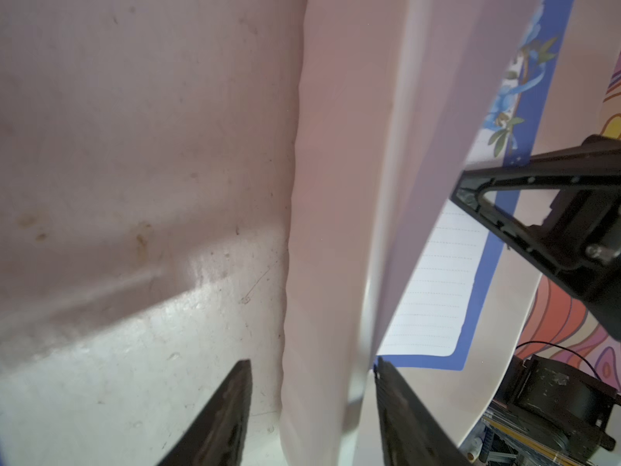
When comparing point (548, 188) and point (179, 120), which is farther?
point (548, 188)

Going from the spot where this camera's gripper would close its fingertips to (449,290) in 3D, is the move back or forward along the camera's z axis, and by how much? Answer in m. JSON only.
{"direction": "forward", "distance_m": 0.084}

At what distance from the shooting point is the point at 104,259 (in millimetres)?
93

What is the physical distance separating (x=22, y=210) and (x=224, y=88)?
7.3 centimetres

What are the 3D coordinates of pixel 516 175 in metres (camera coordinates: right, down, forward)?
(0.107, -0.028, 0.134)

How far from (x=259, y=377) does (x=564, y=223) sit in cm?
18.9

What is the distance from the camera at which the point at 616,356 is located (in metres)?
0.494

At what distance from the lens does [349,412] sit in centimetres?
9.1

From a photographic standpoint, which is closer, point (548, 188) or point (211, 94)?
point (211, 94)

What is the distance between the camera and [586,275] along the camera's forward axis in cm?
13.4

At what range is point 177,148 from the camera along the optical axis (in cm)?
9.6

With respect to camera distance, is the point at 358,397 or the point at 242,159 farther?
the point at 242,159

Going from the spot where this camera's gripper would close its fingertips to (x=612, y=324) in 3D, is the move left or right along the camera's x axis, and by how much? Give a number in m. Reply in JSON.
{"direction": "right", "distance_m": 0.146}

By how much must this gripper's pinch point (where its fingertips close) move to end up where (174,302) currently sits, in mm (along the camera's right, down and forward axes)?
(-59, -21, 17)

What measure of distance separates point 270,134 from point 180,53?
4.2 centimetres

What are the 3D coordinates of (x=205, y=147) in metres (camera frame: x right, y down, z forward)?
(-0.041, -0.031, 0.102)

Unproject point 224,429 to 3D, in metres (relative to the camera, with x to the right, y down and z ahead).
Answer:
(-0.022, 0.048, 0.068)

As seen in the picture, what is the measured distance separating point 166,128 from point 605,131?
0.655 metres

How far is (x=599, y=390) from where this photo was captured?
0.290m

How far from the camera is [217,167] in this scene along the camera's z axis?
0.351 ft

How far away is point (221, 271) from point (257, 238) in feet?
0.072

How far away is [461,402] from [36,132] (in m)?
0.316

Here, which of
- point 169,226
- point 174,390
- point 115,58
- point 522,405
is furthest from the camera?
point 522,405

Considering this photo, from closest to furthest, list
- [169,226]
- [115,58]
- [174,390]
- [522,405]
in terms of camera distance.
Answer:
[115,58] → [169,226] → [174,390] → [522,405]

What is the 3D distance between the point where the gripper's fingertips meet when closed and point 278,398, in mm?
95

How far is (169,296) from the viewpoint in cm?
11.1

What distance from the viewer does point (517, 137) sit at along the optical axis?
139 millimetres
